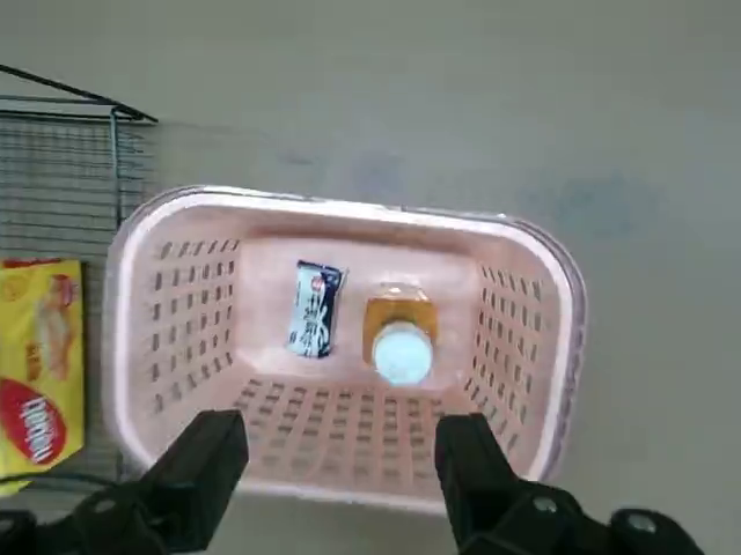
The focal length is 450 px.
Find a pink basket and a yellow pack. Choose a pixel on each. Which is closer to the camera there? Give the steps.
Pink basket: pixel (347, 215), depth ≈ 27.5 cm
Yellow pack: pixel (39, 364), depth ≈ 40.5 cm
Comparison: 27.5 < 40.5
Answer: pink basket
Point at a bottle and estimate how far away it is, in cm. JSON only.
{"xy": [403, 335], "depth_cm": 28.6}
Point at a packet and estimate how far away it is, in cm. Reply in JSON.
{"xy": [313, 310], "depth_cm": 42.5}
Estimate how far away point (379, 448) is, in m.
0.357
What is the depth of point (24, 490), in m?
0.478
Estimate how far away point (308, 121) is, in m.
0.429
